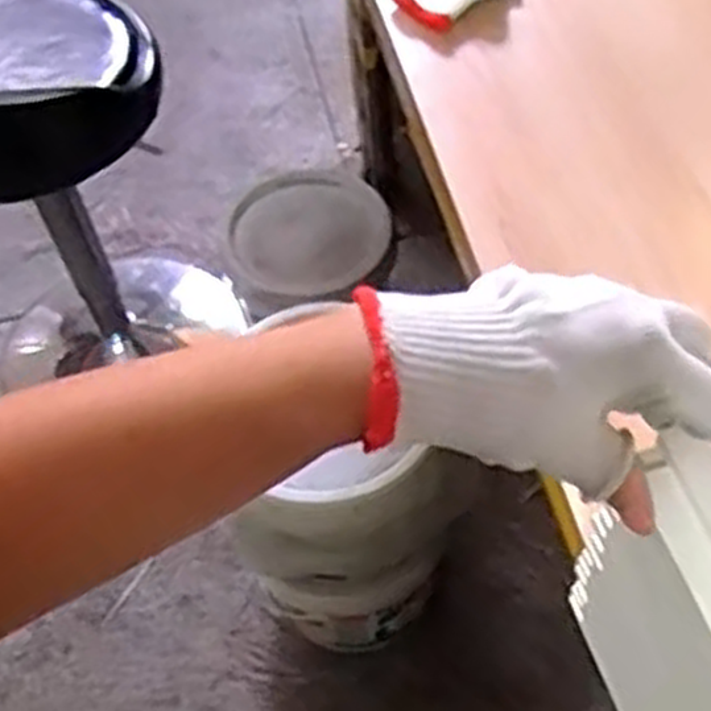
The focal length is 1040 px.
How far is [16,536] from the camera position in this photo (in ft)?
1.206

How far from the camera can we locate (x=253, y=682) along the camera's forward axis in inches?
55.11

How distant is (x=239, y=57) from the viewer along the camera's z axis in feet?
6.957

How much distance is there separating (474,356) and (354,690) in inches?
44.09

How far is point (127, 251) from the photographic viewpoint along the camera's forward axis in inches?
72.21

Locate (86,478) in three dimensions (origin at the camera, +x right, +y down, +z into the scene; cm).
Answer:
(-8.6, 4.0, 35.9)

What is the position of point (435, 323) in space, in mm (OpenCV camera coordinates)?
(28, -11, 363)

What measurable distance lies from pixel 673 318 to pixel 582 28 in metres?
0.546

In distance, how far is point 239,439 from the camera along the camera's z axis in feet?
1.201

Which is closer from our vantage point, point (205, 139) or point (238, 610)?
point (238, 610)

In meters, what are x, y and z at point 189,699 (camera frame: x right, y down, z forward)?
(-0.210, 0.444, 1.396)

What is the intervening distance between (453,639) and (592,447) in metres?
1.089

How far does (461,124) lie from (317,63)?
131.1 cm

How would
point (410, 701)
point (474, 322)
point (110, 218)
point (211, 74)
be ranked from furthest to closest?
1. point (211, 74)
2. point (110, 218)
3. point (410, 701)
4. point (474, 322)

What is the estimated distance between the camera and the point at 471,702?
4.463ft

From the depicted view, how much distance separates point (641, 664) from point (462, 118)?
445 mm

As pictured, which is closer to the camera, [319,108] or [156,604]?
[156,604]

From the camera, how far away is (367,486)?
103.0 cm

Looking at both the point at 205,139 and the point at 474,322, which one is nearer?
the point at 474,322

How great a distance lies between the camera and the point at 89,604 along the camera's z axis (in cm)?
147.0

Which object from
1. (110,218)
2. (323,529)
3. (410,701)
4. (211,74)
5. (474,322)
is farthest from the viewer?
(211,74)

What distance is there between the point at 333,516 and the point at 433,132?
41.6 cm

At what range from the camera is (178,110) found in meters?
2.012
